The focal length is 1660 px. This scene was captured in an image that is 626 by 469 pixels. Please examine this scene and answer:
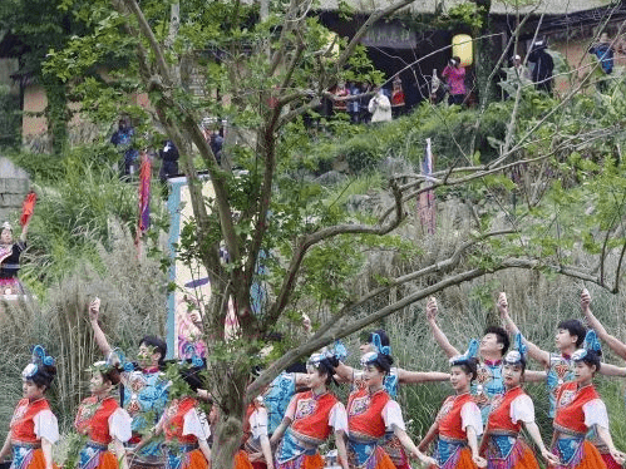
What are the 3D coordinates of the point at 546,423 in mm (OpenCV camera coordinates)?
(2019, 1634, 14316)

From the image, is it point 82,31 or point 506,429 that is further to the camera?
point 82,31

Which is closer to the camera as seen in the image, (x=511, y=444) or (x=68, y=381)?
(x=511, y=444)

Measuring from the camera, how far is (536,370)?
1395 centimetres

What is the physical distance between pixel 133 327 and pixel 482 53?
12045 mm

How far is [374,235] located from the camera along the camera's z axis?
311 inches

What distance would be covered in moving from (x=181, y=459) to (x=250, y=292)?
17.6 ft

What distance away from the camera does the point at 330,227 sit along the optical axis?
763 cm

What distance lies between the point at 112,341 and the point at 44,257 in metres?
7.44

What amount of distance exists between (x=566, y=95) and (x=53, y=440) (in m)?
6.42

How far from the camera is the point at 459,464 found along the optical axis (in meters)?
12.4

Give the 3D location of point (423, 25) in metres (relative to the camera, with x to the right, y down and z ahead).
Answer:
(0.59, -1.11, 8.89)

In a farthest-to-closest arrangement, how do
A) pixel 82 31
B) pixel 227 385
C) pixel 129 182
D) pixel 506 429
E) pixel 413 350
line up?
pixel 82 31 > pixel 129 182 > pixel 413 350 > pixel 506 429 > pixel 227 385

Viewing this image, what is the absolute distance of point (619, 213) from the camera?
7.63 meters

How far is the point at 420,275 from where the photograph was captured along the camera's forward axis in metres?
7.96

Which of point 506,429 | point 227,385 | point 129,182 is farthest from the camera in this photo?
point 129,182

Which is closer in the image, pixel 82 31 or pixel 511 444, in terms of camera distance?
pixel 511 444

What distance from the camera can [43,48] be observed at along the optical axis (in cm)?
3097

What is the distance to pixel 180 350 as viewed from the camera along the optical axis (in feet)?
42.9

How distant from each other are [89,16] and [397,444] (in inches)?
216

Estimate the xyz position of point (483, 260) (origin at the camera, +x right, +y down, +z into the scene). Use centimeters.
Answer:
(79, 12, 772)

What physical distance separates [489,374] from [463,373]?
0.34m

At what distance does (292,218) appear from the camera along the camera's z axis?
25.5 feet
